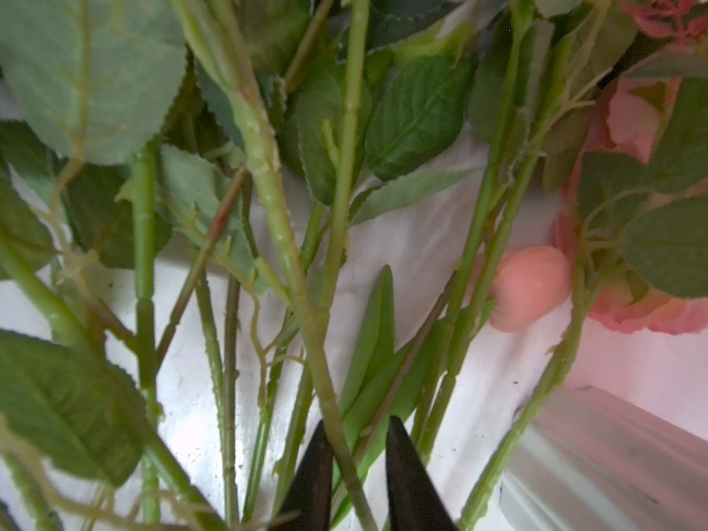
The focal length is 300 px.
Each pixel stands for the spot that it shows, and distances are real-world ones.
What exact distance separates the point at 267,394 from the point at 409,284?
0.259 feet

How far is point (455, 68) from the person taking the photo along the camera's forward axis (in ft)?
0.345

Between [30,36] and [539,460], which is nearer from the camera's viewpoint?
[30,36]

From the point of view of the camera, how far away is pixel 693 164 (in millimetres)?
92

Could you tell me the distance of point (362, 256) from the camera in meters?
0.137

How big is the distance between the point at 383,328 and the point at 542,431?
8.5 centimetres

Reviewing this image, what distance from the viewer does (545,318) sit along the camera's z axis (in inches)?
6.00

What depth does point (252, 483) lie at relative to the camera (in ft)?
0.436

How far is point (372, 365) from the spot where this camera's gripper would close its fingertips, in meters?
0.036

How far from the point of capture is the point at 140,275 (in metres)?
0.083

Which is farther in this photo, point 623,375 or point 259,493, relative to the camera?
point 623,375

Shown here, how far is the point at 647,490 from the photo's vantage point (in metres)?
0.095

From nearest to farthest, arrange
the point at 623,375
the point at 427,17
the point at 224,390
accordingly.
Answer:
the point at 427,17, the point at 224,390, the point at 623,375

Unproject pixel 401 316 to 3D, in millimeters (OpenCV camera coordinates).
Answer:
(23, 23, 141)

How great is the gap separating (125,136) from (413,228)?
10.8cm

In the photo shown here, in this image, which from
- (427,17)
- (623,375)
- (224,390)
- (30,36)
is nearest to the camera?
(30,36)

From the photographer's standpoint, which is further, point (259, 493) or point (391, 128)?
point (259, 493)

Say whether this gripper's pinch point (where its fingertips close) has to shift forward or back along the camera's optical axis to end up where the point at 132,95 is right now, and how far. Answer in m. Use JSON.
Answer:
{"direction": "back", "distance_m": 0.021}

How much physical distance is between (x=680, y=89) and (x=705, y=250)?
1.95 inches

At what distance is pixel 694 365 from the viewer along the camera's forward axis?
167 mm

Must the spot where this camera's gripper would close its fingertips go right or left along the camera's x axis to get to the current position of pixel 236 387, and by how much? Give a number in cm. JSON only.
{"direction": "left", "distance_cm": 5.4}

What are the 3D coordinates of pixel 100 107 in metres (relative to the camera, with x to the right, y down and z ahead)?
(-0.062, -0.036, 0.074)

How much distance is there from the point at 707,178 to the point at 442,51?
3.68 inches

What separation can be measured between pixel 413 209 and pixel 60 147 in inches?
4.73

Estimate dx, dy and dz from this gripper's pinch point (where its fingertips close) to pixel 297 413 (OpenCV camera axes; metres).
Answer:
(-0.023, 0.001, 0.017)

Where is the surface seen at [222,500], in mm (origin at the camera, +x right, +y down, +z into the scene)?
(-59, 98, 134)

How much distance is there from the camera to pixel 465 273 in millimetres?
112
